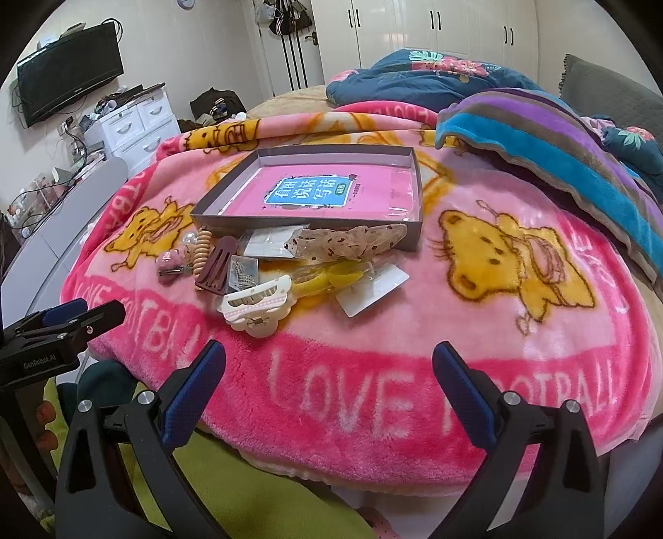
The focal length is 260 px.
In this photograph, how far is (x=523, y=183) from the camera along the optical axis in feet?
1.051

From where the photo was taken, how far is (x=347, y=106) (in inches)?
22.19

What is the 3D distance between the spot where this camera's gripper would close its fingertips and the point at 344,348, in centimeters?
8.3

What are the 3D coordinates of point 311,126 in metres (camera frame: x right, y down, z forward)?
(-0.043, -0.344, 0.524)

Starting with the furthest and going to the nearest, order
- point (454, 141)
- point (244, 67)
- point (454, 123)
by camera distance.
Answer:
point (244, 67) → point (454, 141) → point (454, 123)

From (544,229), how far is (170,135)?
73.09 inches

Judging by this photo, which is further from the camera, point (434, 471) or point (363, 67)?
point (363, 67)

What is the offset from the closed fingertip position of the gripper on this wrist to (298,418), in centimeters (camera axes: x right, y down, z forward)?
(-2.6, 7.9, 4.9)

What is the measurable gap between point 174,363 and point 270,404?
109 mm

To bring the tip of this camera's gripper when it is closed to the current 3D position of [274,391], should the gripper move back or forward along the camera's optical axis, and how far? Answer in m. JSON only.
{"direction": "forward", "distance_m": 0.063}

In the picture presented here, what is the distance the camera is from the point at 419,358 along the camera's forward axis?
0.618 ft

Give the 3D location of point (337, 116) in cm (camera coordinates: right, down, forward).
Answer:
(1.9, -36.7, 51.3)

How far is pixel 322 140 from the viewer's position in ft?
1.751

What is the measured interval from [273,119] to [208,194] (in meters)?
0.304

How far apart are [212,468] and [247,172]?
468 mm

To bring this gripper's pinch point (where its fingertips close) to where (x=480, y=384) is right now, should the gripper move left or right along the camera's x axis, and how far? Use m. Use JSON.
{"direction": "right", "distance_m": 0.052}

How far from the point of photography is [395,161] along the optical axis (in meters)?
0.411

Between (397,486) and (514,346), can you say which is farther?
(514,346)

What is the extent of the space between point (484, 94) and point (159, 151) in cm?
77.2

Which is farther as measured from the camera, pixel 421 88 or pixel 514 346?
pixel 421 88

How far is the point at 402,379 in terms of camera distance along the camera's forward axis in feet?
0.587

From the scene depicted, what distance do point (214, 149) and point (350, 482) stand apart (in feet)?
2.251

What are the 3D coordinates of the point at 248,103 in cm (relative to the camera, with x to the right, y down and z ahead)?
(-101.9, -211.0, 252.9)

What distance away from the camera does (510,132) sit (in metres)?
0.279

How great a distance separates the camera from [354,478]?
0.154m

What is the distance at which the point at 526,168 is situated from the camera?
301mm

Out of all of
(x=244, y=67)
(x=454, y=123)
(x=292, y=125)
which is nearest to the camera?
(x=454, y=123)
